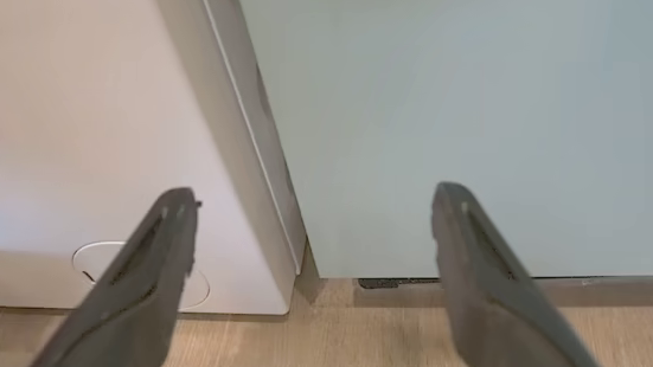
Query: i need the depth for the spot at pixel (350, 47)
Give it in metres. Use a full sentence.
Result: In camera coordinates, the spot at pixel (350, 47) has a depth of 0.282 metres.
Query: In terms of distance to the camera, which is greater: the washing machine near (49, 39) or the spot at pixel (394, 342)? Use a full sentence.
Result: Of the washing machine near (49, 39) and the spot at pixel (394, 342), the one sitting further away is the spot at pixel (394, 342).
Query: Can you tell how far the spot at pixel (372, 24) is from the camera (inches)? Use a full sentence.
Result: From the lens, the spot at pixel (372, 24) is about 10.6 inches away.
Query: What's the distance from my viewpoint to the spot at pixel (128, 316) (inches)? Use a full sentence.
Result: In this image, the depth of the spot at pixel (128, 316) is roughly 3.1 inches.
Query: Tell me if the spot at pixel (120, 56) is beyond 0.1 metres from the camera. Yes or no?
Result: Yes.
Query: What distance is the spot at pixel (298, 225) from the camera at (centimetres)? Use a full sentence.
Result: In this image, the depth of the spot at pixel (298, 225) is roughly 43.3 centimetres.
